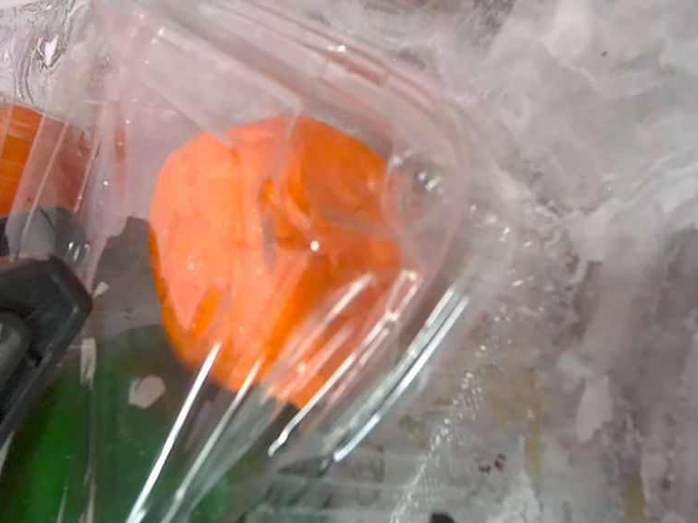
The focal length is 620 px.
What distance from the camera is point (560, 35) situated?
0.445 feet

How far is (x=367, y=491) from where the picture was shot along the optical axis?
15.9 centimetres

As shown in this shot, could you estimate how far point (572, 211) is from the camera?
0.130 metres

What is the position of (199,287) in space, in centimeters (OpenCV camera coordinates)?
(-3.3, 0.5, 13.4)

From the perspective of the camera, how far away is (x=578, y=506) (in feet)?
0.406

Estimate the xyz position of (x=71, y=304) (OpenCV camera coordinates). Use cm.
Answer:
(-5.9, 0.8, 13.0)

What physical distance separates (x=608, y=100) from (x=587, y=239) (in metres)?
0.027

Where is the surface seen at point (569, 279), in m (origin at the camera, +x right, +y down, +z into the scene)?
(0.045, 0.003, 0.129)

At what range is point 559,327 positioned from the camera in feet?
0.425

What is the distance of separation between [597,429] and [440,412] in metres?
0.036

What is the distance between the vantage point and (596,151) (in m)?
0.128

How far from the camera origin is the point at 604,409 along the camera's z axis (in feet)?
0.401

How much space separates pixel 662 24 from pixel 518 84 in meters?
0.031

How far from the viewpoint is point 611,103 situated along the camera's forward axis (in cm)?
12.6

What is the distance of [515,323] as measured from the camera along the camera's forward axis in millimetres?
136

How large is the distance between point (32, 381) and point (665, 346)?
0.409ft

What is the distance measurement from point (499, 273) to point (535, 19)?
5.5 cm
